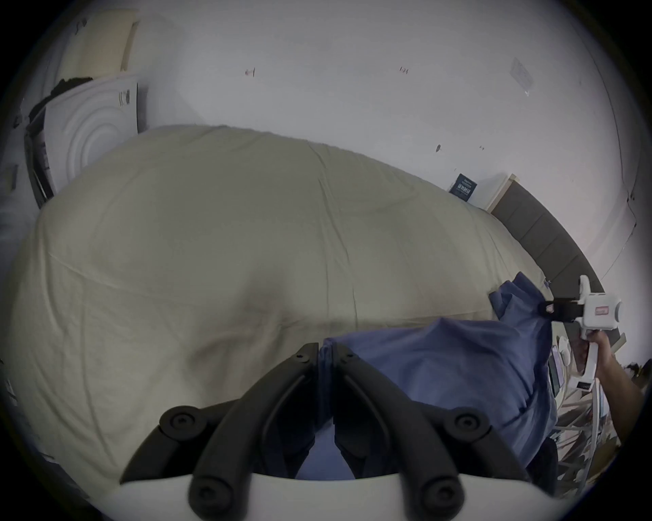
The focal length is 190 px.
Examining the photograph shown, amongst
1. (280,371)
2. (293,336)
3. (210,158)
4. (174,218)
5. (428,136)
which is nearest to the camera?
(280,371)

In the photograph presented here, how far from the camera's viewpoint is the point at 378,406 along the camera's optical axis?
0.176 ft

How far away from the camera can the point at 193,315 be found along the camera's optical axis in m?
0.17

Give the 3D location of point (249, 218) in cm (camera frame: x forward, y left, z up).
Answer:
(28.5, 12.0, 6.7)

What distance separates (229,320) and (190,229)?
0.16m

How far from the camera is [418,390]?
167 mm

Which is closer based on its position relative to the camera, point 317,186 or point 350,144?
point 317,186

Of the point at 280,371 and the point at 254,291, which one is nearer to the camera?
the point at 280,371

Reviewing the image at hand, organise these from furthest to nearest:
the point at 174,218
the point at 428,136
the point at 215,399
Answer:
the point at 428,136 > the point at 174,218 > the point at 215,399

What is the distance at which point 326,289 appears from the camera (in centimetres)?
23.9

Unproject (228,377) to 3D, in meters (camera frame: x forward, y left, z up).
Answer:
(0.144, 0.091, -0.108)

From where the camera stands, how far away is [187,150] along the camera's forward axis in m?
0.41

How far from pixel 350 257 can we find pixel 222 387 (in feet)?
0.78

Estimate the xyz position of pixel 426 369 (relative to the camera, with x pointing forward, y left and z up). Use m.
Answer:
(0.182, -0.117, -0.127)

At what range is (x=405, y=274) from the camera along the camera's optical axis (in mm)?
299

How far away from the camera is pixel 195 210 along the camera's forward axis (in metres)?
0.26

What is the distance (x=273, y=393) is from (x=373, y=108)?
1000 mm

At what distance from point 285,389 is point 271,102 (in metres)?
1.00

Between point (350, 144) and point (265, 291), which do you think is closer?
point (265, 291)

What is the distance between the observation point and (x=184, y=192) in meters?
0.28

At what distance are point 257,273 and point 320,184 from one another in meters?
0.29

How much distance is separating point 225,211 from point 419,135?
0.96m

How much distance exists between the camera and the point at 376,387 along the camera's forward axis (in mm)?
64
